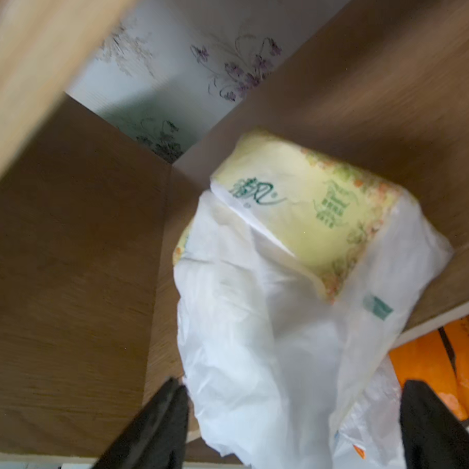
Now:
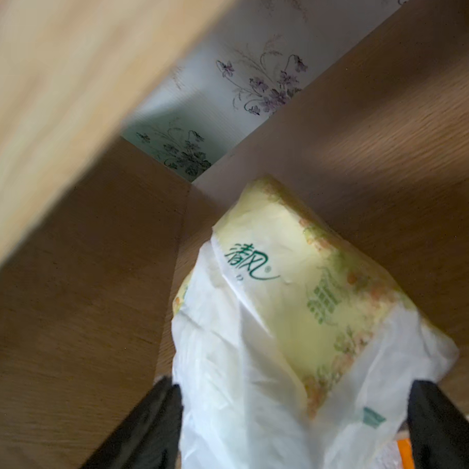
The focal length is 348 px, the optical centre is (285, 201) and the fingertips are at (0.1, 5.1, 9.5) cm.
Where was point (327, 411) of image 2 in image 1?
[345, 297]
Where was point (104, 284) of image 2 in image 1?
[94, 256]
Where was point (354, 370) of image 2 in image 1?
[367, 256]
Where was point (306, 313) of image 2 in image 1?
[316, 222]
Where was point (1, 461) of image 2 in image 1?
[1, 424]
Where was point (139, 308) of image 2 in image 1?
[129, 280]
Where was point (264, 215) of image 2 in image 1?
[264, 153]
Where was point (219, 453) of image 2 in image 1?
[238, 369]
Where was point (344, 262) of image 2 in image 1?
[348, 172]
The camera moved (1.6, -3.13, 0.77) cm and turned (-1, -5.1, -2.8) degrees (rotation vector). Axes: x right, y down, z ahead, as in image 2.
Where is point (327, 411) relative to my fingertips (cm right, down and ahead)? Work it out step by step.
In image 1: (345, 297)
Lens distortion: small
With the camera's turn undone = (345, 297) rotated by (1, 5.1, 2.8) degrees = (372, 296)
Disparity in y = 296 - 411 = -115 px
Pixels from centre = 296 - 201 = 95 px
Depth = (focal length * move down - pixels from centre * move ahead) / disparity = (348 * (-3.13) - 95 * 0.77) / (-115) = (-1089.24 - 73.15) / (-115) = -1162.39 / (-115) = 10.1 cm
Right of the camera ≈ 1.2 cm
Down from the camera ≈ 5.7 cm
Offset = (right, down, depth) - fingertips = (1.2, 5.7, 10.1) - (0.1, 5.1, 9.5) = (1.1, 0.6, 0.6) cm
Is that point where the fingertips would close? yes
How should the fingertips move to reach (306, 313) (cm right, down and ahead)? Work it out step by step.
In image 1: (316, 222)
Lens distortion: small
With the camera's turn undone = (316, 222) rotated by (1, 5.1, 2.8) degrees = (347, 218)
Disparity in y = 218 - 313 = -95 px
Pixels from centre = 218 - 201 = 17 px
Depth = (focal length * move down - pixels from centre * move ahead) / disparity = (348 * (-3.13) - 17 * 0.77) / (-95) = (-1089.24 - 13.09) / (-95) = -1102.33 / (-95) = 11.6 cm
Right of the camera ≈ 0.7 cm
Down from the camera ≈ 3.5 cm
Offset = (right, down, depth) - fingertips = (0.7, 3.5, 11.6) - (0.1, 5.1, 9.5) = (0.6, -1.6, 2.1) cm
Is that point where the fingertips would close? no
